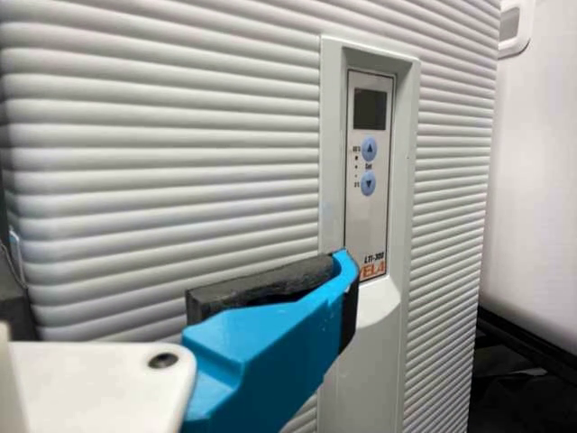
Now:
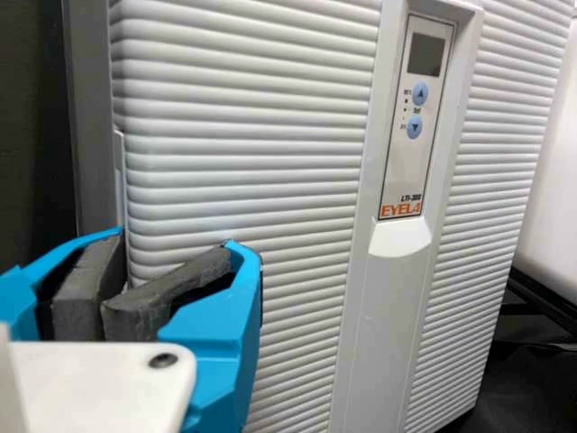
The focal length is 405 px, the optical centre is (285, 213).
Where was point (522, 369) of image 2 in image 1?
[500, 408]
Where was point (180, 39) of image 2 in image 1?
[92, 117]
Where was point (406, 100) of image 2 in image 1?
[356, 157]
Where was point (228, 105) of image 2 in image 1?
[160, 186]
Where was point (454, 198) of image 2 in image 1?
[416, 250]
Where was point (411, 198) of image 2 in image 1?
[374, 257]
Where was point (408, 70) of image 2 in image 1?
[354, 126]
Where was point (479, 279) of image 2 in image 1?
[450, 328]
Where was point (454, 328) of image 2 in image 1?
[434, 387]
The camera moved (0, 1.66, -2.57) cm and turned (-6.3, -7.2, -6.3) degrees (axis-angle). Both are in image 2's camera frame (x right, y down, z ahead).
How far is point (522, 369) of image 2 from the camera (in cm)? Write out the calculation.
Same point in image 1: (500, 408)
Lens distortion: small
With the camera's turn undone = (500, 408) rotated by (6.3, 7.2, 6.3) degrees = (535, 393)
Disparity in y = 393 − 369 = 24 px
Pixels from centre = 393 − 213 = 180 px
Depth = (focal length × move down − pixels from centre × move ahead) / disparity = (405 × 1.66 − 180 × (-2.57)) / 24 = (672.3 − (-462.6)) / 24 = 1134.9 / 24 = 47.3 cm
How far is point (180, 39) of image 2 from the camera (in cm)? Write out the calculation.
Same point in image 1: (92, 117)
Lens distortion: small
With the camera's turn undone = (92, 117) rotated by (6.3, 7.2, 6.3) degrees = (159, 57)
Disparity in x = 159 − 180 = -21 px
Pixels from centre = 159 − 285 = -126 px
Depth = (focal length × move right − pixels from centre × move ahead) / disparity = (405 × 0 − (-126) × (-2.57)) / (-21) = (0 − 323.82) / (-21) = -323.82 / (-21) = 15.4 cm
